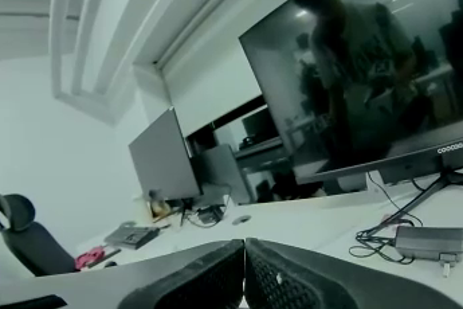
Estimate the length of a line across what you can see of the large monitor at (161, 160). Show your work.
True span ≈ 35.9 cm
Edge pixels: (150, 125), (174, 199)
Apparent span = √((174 - 150)² + (199 - 125)²) = 78 px
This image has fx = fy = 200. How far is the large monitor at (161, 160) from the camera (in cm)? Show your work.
Depth = focal length × true span / apparent span = 200 × 35.9 / 78 = 92.1 cm
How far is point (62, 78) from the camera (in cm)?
153.2
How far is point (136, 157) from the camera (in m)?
1.084
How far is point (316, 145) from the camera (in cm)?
39.3
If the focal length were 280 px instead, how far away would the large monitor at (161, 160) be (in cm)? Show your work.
Depth = focal length × true span / apparent span = 280 × 35.9 / 78 = 128.9 cm
